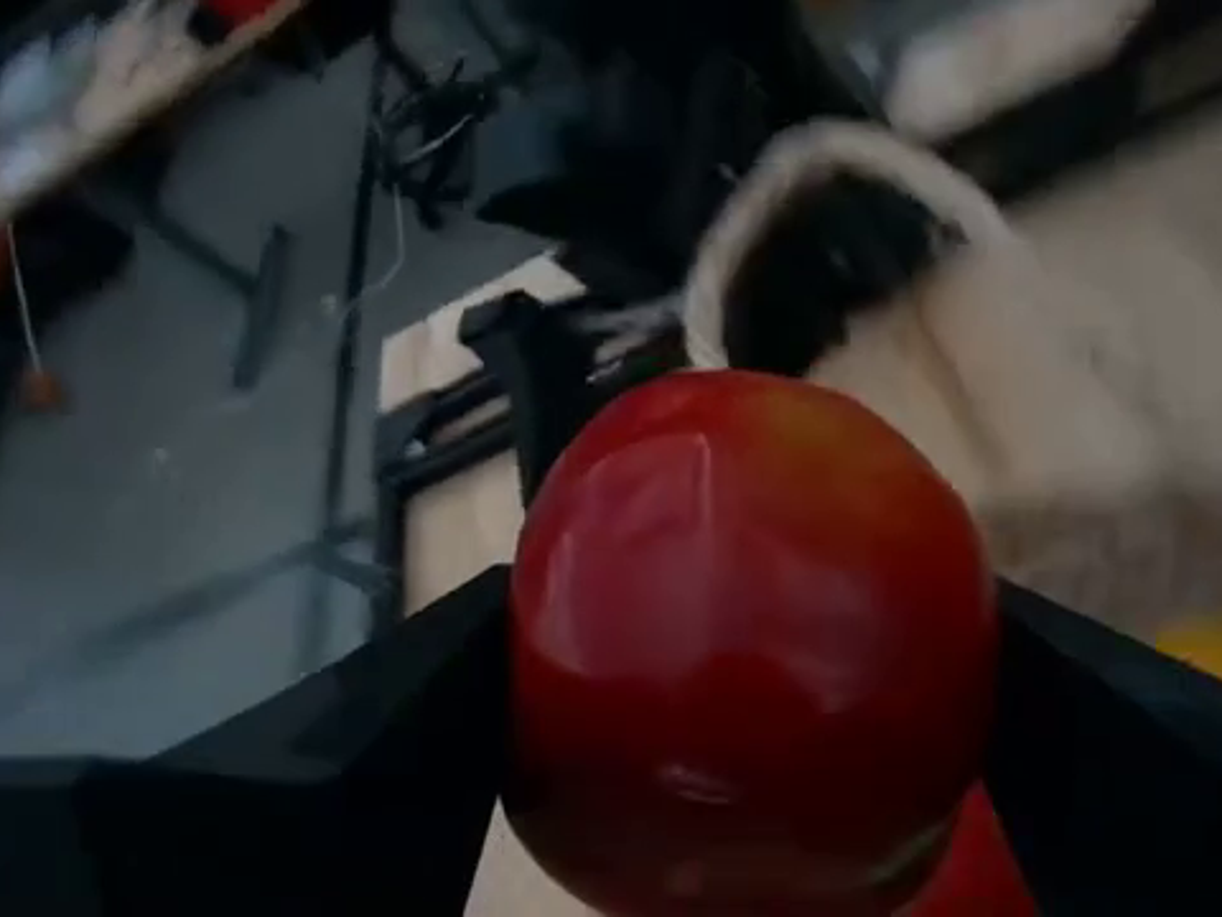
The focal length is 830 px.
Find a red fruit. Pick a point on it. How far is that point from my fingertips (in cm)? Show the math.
Where the fingertips would meet: pixel (749, 610), depth: about 11.0 cm
Red fruit: pixel (754, 597), depth: about 7.8 cm
Forward = object depth - fingertip depth = 7.8 - 11.0 = -3.2 cm
Right of the fingertips: about -0.2 cm
Down from the fingertips: about -0.7 cm
Total distance = sqrt(forward^2 + right^2 + down^2) = sqrt((-3.2)^2 + (-0.2)^2 + (-0.7)^2) = 3.3 cm
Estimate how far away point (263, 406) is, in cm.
255.5
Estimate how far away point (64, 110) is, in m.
2.075
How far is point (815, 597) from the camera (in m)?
0.079
